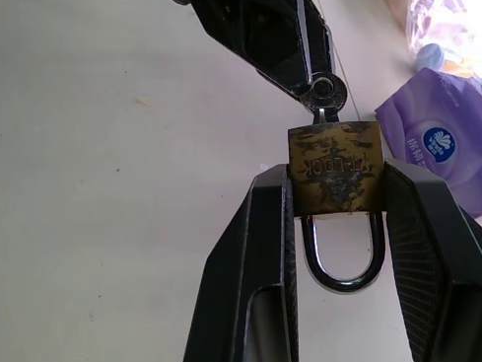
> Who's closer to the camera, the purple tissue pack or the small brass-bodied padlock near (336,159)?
The closer one is the small brass-bodied padlock.
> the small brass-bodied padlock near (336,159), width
About 2.3 cm across.
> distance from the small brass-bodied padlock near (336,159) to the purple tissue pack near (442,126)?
Close to 19.4 cm.
